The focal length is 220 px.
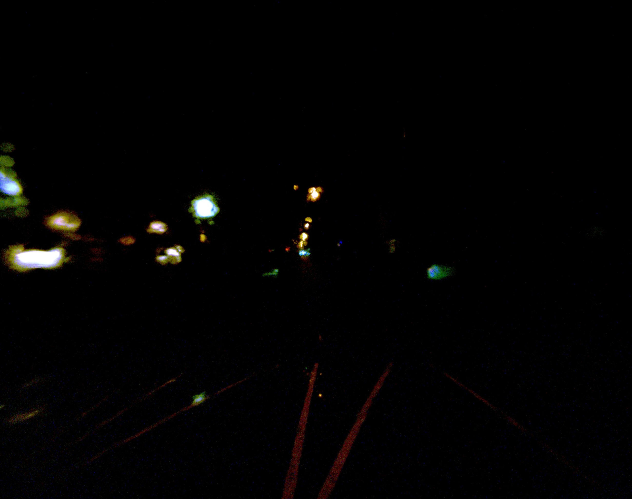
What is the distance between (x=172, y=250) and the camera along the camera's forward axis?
31.2ft

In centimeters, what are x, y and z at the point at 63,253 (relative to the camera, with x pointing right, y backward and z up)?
(-834, -730, -6)

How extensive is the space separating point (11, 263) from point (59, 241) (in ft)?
3.89

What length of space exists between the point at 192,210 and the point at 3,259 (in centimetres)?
556

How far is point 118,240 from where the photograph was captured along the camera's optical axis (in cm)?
864

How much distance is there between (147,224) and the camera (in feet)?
29.3

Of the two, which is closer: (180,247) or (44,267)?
(44,267)

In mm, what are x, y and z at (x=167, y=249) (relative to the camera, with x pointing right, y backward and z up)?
(-6320, -9381, 118)

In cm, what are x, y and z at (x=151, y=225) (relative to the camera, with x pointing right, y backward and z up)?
(-662, -888, 105)

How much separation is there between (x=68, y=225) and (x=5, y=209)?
129 cm

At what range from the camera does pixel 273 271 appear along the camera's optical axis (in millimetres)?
13230

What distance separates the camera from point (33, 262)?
6.78m

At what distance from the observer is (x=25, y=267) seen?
670 cm

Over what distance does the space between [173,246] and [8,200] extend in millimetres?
4382

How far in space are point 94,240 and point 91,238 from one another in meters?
0.11

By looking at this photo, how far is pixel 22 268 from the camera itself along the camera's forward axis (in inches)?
261

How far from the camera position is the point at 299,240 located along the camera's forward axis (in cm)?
5794

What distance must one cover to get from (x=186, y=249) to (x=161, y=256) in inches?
97.2

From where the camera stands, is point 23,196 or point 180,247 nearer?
point 23,196

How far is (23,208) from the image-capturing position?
671cm
